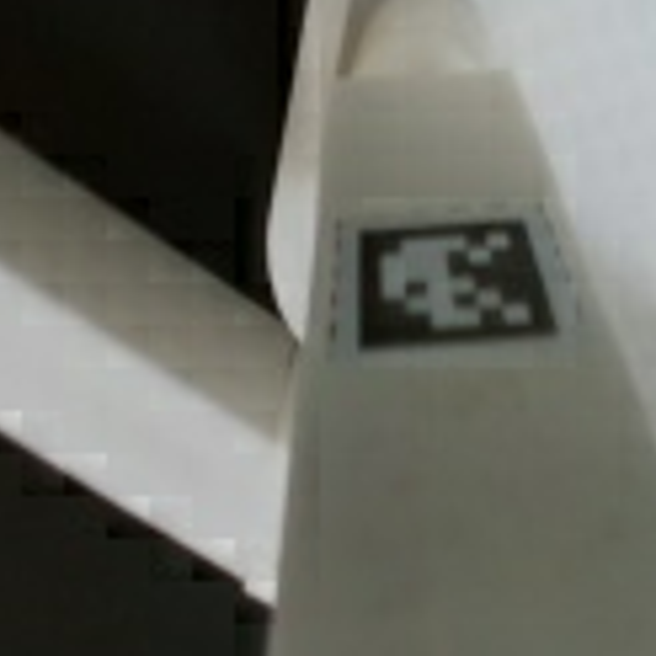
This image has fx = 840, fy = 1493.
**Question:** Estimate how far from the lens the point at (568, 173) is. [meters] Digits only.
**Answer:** 0.176

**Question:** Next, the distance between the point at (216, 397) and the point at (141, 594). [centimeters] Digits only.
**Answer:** 6.3

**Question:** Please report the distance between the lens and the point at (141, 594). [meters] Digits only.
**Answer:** 0.217

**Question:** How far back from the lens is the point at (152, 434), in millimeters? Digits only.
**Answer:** 169

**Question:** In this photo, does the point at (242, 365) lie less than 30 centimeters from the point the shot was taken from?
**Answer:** Yep

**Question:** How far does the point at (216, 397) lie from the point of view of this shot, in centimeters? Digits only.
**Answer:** 16.7

